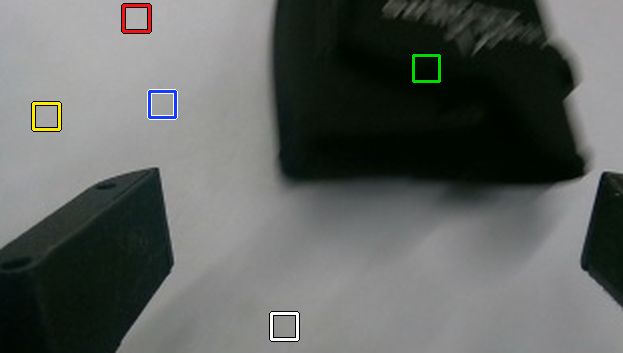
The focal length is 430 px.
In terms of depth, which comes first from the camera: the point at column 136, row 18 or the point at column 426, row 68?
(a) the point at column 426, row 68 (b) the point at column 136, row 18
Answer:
a
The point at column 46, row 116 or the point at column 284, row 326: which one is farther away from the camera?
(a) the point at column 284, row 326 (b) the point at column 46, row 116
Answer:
b
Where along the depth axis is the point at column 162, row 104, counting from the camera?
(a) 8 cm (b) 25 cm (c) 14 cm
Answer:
c
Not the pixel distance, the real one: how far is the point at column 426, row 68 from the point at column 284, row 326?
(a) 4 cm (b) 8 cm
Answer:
b
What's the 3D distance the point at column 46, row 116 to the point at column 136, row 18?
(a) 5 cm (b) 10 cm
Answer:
a
